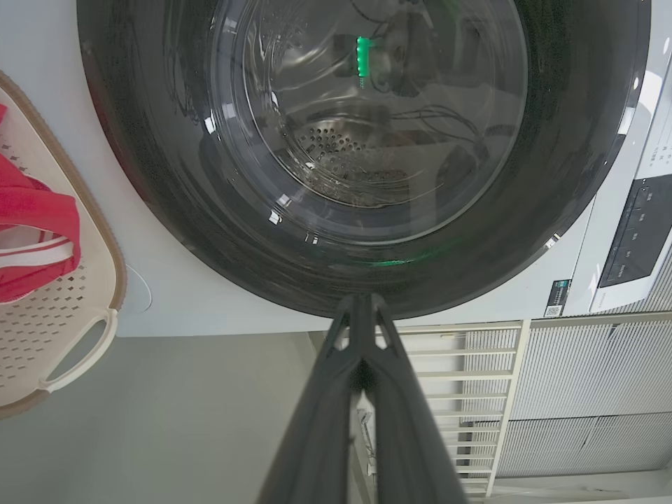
**Question:** Report the depth value at the spot at column 193, row 137. In millimetres, please. Leave out the unit.
**Answer:** 328

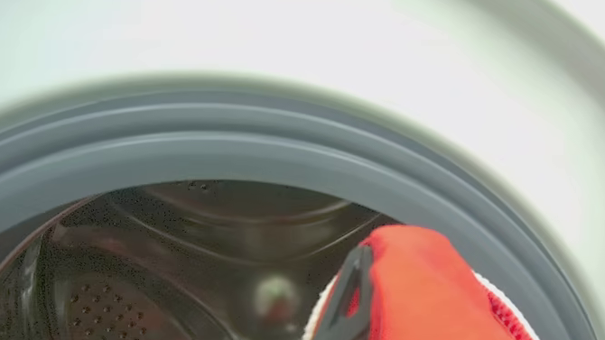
**Question:** Report the depth value at the spot at column 444, row 172. In millimetres, please. Leave out the unit.
**Answer:** 144

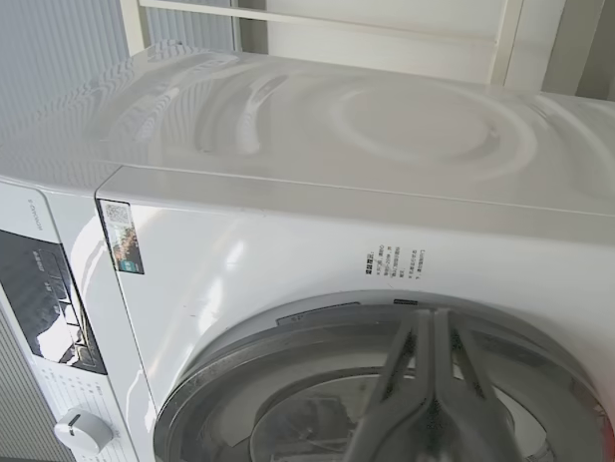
**Question:** Report the depth value at the spot at column 373, row 329. In millimetres, please. Leave out the unit.
**Answer:** 381

